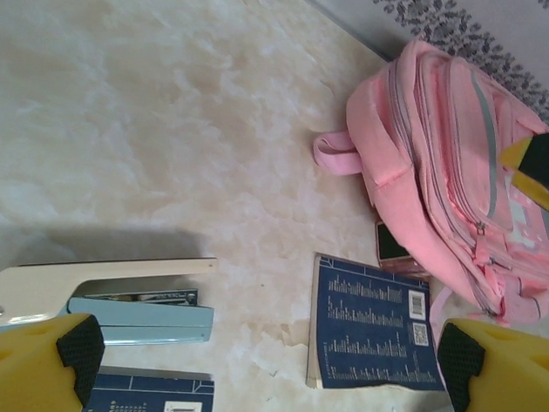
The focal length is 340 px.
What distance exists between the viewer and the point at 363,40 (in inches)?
21.06

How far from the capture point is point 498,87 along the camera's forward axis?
0.481m

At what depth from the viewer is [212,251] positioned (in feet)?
1.034

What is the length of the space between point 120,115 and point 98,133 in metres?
0.027

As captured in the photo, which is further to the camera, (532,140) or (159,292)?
(532,140)

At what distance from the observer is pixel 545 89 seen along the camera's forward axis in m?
0.591

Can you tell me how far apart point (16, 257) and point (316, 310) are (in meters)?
0.262

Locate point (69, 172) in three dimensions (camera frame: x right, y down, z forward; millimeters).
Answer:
(-163, -27, 267)

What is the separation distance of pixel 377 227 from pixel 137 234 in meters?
0.289

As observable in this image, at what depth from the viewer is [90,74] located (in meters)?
0.294

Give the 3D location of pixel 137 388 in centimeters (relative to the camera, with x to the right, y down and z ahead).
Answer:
(-10.2, 13.6, 24.9)

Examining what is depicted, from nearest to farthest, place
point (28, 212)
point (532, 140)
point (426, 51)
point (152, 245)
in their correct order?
point (28, 212) → point (152, 245) → point (532, 140) → point (426, 51)

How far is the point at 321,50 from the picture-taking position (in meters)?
0.464

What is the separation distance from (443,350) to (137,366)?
0.791 ft

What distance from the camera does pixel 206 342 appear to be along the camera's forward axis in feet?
0.960

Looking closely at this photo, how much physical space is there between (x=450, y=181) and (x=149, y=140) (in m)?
0.311

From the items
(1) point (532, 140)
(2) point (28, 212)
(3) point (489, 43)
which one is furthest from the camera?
(3) point (489, 43)

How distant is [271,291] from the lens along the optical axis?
1.109 feet

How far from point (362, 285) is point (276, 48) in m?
0.302

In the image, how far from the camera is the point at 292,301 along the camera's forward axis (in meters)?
0.348

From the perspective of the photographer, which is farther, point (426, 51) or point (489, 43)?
point (489, 43)

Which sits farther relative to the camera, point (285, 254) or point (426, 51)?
point (426, 51)

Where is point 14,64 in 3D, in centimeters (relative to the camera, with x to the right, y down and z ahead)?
(-20.6, -11.2, 26.4)
